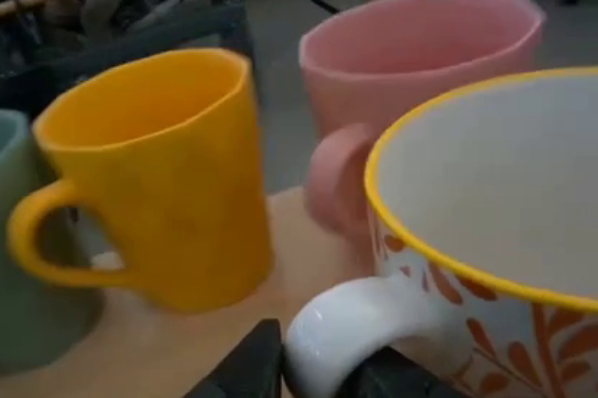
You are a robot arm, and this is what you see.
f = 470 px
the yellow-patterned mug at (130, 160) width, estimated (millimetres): 91
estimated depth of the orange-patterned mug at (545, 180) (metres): 0.127
